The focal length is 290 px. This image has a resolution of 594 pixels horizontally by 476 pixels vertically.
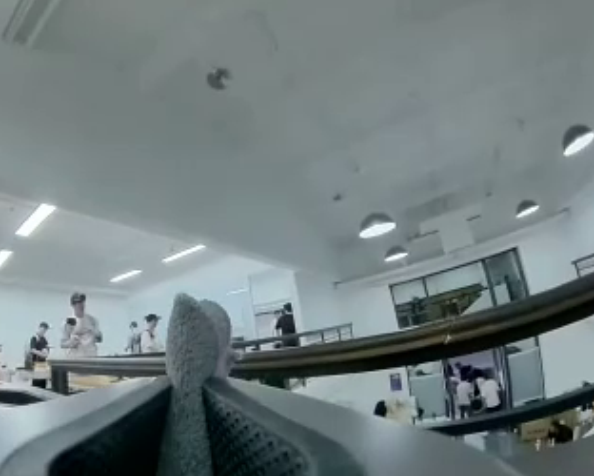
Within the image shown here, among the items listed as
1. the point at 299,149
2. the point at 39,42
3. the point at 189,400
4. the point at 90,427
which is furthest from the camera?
the point at 299,149

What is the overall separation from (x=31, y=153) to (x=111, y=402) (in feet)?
7.82

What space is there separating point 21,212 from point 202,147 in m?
3.51

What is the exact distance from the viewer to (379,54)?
10.180ft

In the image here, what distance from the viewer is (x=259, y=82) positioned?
2.99 meters

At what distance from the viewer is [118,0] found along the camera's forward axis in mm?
1615

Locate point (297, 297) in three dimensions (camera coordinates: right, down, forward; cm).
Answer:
(4.4, 112.4, 552.2)

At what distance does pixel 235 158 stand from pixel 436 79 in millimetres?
2881

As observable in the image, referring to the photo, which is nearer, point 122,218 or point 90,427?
point 90,427

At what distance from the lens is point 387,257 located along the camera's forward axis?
6.64 m

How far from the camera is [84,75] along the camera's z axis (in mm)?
1905

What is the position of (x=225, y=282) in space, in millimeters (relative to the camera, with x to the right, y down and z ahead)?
(-1447, 942, 5857)

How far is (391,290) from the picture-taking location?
7.87 meters

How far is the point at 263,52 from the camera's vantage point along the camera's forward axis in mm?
2654

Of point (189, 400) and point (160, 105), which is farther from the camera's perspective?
point (160, 105)

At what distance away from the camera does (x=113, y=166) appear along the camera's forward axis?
6.982ft

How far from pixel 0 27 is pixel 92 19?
76.6 centimetres

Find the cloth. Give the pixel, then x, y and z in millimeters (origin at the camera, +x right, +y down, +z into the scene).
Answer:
(193,402), at (-34, 61, 91)
